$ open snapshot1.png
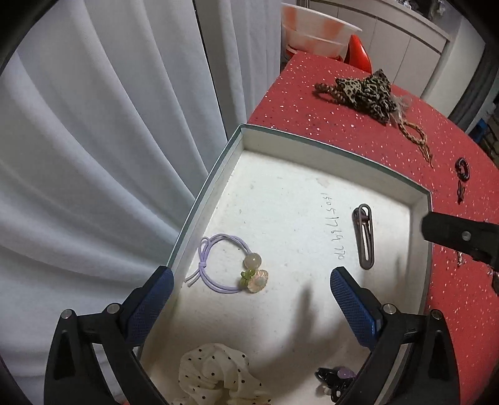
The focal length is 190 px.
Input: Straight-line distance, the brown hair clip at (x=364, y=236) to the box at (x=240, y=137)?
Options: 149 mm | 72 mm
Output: 149 mm
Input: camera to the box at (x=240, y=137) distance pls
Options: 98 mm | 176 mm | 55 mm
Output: 176 mm
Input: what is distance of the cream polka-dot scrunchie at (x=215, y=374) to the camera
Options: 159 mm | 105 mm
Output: 105 mm
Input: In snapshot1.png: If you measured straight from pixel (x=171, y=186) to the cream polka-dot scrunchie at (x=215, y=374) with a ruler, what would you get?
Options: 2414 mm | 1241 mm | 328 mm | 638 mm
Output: 328 mm
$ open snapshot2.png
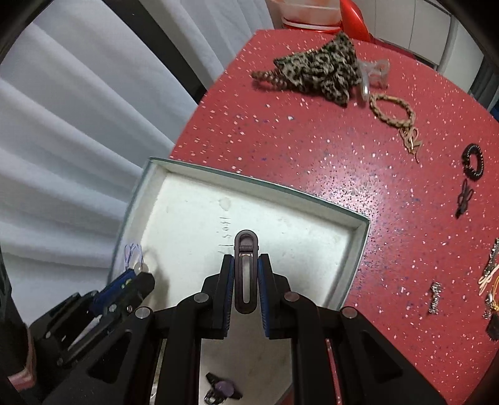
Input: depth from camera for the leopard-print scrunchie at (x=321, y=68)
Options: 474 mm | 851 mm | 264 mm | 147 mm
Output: 147 mm
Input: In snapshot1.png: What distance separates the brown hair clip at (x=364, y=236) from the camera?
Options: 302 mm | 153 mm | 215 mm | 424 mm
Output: 153 mm
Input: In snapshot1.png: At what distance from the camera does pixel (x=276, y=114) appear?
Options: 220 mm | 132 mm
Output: 220 mm
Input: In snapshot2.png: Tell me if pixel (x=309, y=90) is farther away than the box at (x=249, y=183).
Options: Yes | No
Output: Yes
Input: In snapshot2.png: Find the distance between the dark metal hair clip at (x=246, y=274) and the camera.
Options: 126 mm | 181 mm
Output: 126 mm
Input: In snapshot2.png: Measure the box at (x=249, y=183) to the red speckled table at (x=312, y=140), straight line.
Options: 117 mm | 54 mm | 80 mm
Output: 80 mm
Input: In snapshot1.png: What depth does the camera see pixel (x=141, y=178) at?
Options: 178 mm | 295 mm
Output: 295 mm
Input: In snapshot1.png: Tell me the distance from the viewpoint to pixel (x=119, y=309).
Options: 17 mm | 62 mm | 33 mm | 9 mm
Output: 62 mm
